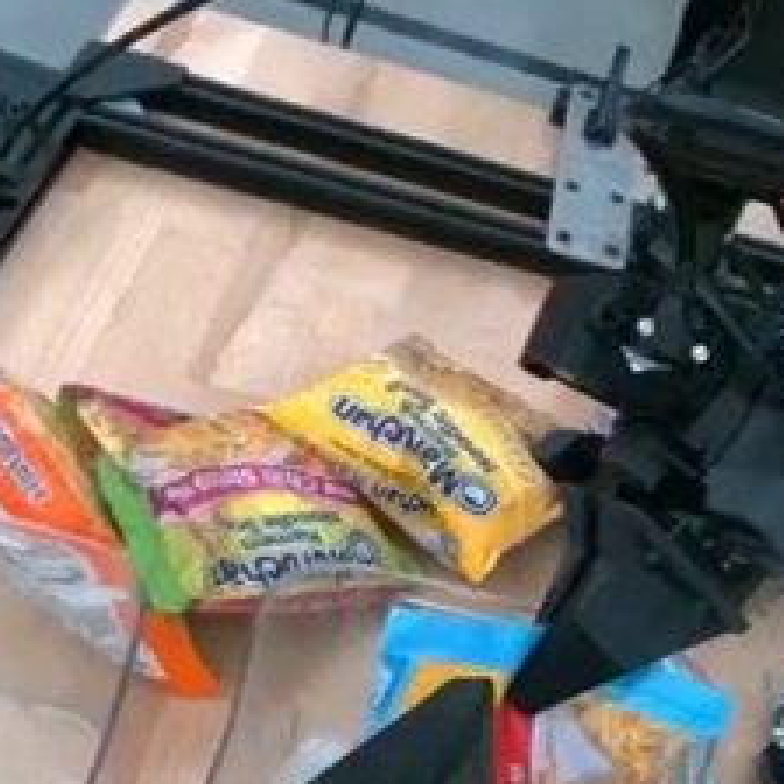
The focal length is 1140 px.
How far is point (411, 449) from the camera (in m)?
0.511
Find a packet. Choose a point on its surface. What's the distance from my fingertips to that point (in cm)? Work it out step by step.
Where the fingertips would meet: at (670, 710), depth ≈ 11.0 cm
Packet: at (404, 418), depth ≈ 51.7 cm
Ahead = object depth - fingertip depth = 51.7 - 11.0 = 40.7 cm
Right of the fingertips ≈ -8.4 cm
Down from the fingertips ≈ -6.2 cm
Straight-line distance = sqrt(ahead^2 + right^2 + down^2) = sqrt(40.7^2 + (-8.4)^2 + (-6.2)^2) = 42.0 cm
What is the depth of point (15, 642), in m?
0.464
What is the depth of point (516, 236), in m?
0.689
